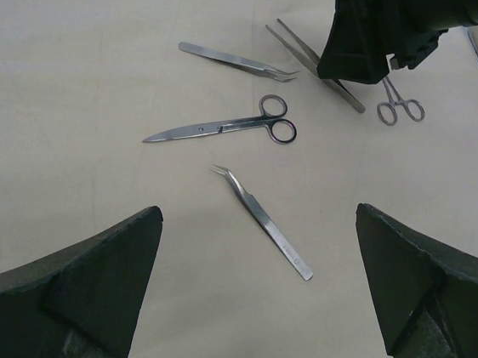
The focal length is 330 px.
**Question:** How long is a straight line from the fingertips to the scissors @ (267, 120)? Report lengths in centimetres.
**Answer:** 17.2 centimeters.

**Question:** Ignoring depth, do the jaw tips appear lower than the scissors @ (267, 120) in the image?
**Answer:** Yes.

